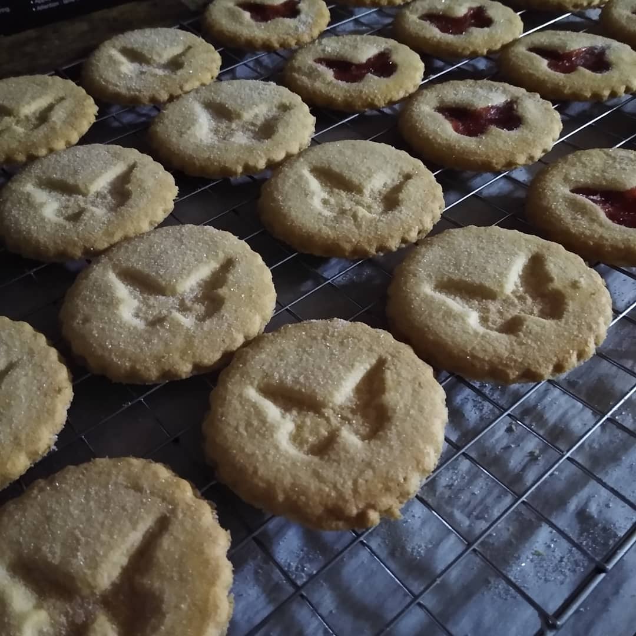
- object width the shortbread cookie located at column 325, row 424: 2.5 inches
